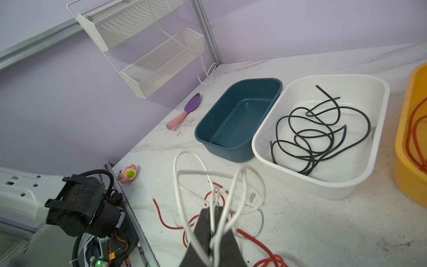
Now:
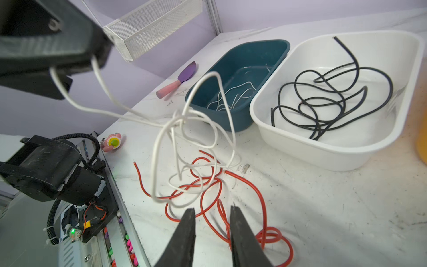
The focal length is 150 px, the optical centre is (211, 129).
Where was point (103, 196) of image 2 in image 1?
[124, 228]
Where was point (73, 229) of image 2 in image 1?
[99, 262]
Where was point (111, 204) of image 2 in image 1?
[131, 235]
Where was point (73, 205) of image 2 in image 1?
[94, 237]
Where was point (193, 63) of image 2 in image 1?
[198, 94]
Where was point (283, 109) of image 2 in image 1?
[280, 143]
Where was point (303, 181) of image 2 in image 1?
[302, 209]
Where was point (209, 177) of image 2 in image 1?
hidden
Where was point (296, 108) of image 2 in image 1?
[292, 140]
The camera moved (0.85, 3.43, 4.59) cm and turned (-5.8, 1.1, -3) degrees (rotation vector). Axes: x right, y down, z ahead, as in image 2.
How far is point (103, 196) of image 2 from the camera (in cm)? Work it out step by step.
Match in image 1: (124, 228)
Lens distortion: small, but non-square pixels can throw off triangulation
Depth by eye ≈ 31.3 cm
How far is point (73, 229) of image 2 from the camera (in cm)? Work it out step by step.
Match in image 1: (99, 262)
Lens distortion: small, but non-square pixels can throw off triangulation
Depth by eye ≈ 27.3 cm
